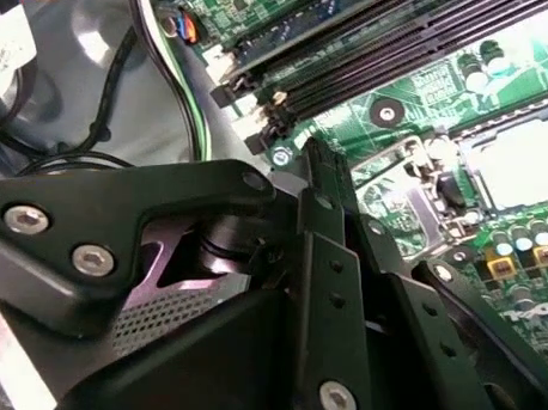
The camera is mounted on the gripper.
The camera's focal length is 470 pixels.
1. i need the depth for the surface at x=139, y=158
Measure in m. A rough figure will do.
~0.21 metres
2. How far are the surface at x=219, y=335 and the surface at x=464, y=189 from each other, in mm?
~135 millimetres
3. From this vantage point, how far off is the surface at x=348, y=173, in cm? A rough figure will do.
~15 centimetres
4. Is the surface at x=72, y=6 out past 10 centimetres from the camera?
Yes
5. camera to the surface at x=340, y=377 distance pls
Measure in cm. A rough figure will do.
~7 centimetres
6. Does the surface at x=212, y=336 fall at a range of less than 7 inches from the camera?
Yes
